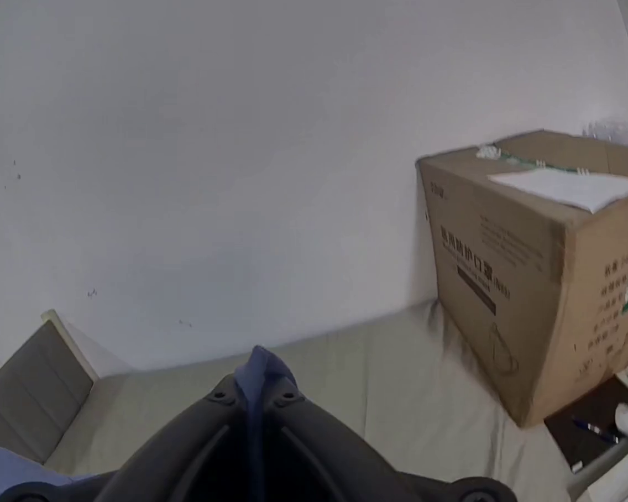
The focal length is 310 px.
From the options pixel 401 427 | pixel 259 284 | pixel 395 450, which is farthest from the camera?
pixel 259 284

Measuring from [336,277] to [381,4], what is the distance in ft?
2.872

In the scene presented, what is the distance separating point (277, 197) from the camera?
938 millimetres

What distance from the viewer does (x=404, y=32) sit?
0.774 metres

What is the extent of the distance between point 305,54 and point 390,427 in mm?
1010

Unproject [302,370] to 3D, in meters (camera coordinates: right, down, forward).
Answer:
(-0.027, 0.381, 0.962)

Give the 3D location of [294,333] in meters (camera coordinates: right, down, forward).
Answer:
(-0.066, 0.298, 1.119)

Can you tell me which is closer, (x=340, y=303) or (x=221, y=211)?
(x=221, y=211)

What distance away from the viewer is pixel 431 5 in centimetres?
74.0

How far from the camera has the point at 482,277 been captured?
2.349 feet

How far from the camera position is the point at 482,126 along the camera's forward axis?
88.7cm

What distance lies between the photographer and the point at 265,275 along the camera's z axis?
1.030 m

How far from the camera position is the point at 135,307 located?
3.392ft

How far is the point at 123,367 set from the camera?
1.140 meters

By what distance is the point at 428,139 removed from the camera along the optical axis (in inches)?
35.62

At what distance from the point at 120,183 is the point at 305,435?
103.5 centimetres

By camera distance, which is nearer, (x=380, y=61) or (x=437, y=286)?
(x=380, y=61)

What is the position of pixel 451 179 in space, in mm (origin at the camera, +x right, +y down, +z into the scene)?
(358, -178, 755)

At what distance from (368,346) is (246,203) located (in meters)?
0.598

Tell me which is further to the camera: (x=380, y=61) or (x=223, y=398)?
(x=380, y=61)

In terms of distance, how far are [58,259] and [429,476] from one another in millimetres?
1370

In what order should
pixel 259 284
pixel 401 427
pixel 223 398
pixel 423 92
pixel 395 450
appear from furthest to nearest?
1. pixel 259 284
2. pixel 423 92
3. pixel 401 427
4. pixel 395 450
5. pixel 223 398

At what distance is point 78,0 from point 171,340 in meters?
1.302
